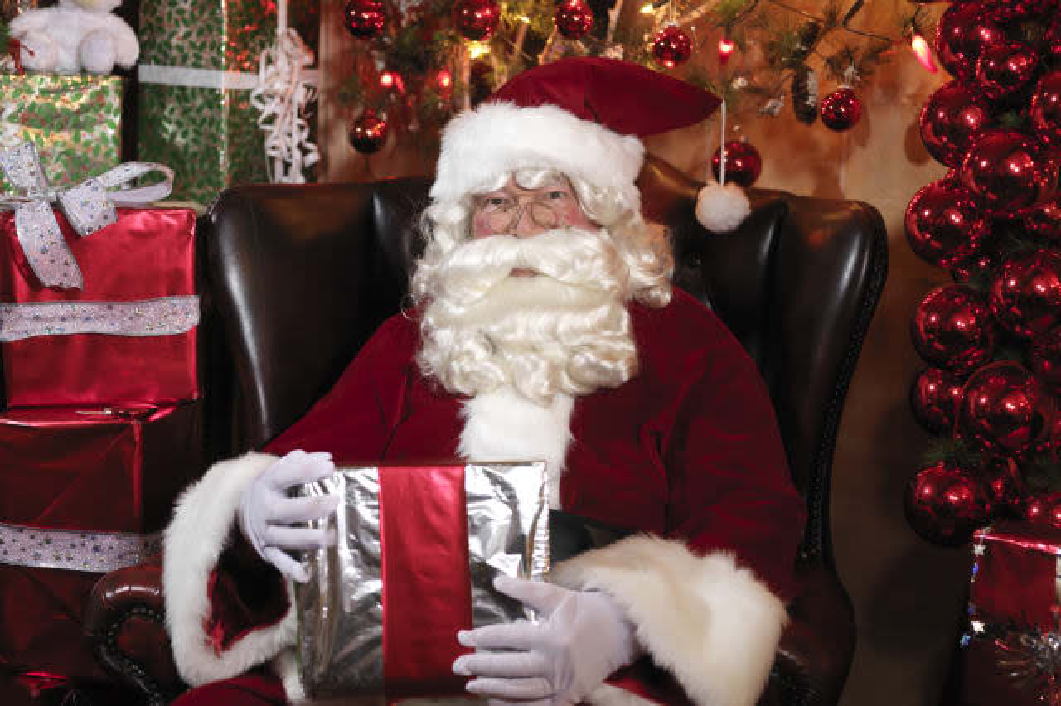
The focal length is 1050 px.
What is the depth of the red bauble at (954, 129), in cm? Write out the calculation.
Opposite edges: (975, 91), (929, 155)
True size ≈ 16.5 cm
Size in the image = √((975 - 929)² + (155 - 91)²) = 79 px
Distance = focal length · true size / size in the image = 1050 · 16.5 / 79 = 219.3 cm
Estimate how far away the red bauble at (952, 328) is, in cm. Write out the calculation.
Opposite edges: (952, 284), (952, 372)
True size ≈ 18.5 cm
Size in the image = 372 - 284 = 88 px
Distance = focal length · true size / size in the image = 1050 · 18.5 / 88 = 220.7 cm
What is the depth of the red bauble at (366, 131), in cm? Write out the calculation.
Opposite edges: (370, 108), (370, 154)
True size ≈ 14.1 cm
Size in the image = 154 - 108 = 46 px
Distance = focal length · true size / size in the image = 1050 · 14.1 / 46 = 321.8 cm
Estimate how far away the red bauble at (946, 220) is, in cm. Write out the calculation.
Opposite edges: (921, 188), (965, 260)
True size ≈ 18.0 cm
Size in the image = √((965 - 921)² + (260 - 188)²) = 84 px
Distance = focal length · true size / size in the image = 1050 · 18.0 / 84 = 225.0 cm
